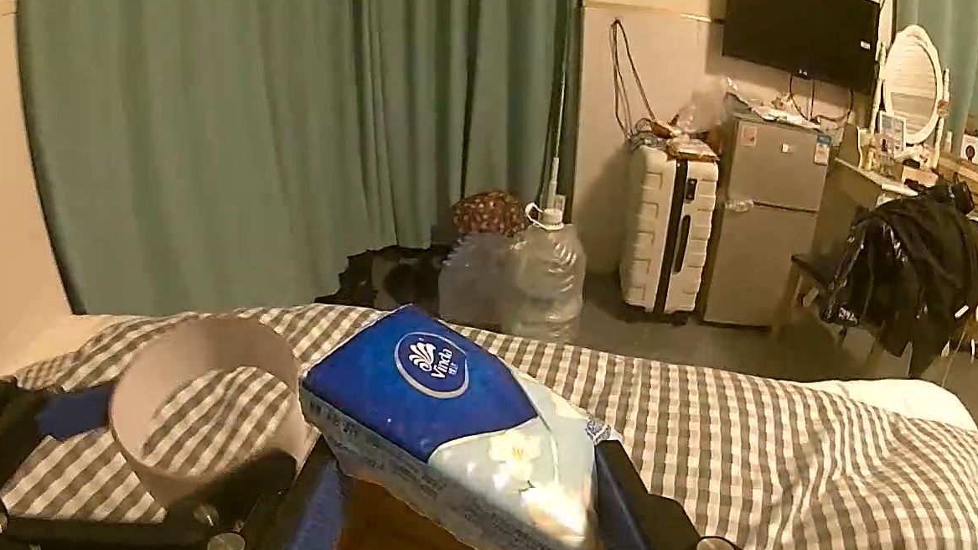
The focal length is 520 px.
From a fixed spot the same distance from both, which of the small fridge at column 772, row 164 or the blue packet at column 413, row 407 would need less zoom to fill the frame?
the small fridge
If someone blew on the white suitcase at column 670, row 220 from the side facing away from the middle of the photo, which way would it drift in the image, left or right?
left
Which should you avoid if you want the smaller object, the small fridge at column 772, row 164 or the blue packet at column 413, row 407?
the small fridge
